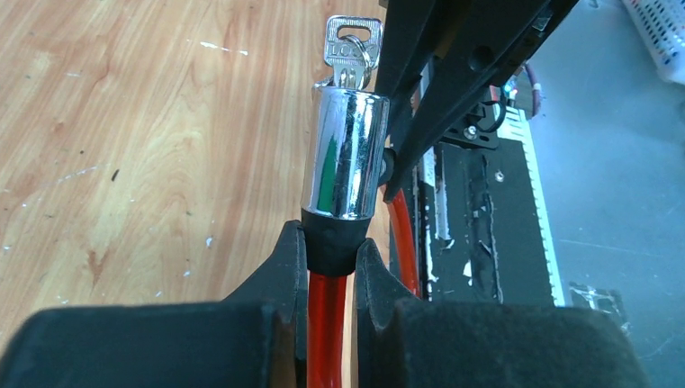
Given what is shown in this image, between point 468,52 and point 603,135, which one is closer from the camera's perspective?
point 468,52

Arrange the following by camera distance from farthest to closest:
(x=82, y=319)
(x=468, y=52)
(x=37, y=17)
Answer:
1. (x=37, y=17)
2. (x=468, y=52)
3. (x=82, y=319)

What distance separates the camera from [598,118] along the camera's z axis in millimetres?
472

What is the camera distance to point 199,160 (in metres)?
0.30

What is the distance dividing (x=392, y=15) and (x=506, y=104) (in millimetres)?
330

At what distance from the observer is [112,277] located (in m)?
0.25

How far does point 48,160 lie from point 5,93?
0.07m

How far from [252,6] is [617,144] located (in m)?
0.44

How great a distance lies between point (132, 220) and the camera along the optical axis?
266 millimetres

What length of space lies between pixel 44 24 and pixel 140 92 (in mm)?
101

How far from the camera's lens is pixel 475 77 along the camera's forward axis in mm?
142

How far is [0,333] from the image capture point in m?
0.22

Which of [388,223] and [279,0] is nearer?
[388,223]

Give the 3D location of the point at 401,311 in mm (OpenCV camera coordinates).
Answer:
(6, 11, 37)

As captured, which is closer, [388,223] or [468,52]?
[468,52]

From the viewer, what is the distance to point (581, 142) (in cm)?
44.2

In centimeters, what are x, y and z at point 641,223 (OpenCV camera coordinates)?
(31.4, 3.1, 40.7)

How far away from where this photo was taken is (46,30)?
31.5cm

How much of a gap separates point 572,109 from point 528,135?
0.309 ft

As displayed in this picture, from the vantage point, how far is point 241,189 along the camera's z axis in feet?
0.98

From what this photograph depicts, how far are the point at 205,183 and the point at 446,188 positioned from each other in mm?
210

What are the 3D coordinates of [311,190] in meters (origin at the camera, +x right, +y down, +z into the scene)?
(-0.010, -0.001, 0.122)

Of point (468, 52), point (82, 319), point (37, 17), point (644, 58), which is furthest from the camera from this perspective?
point (644, 58)
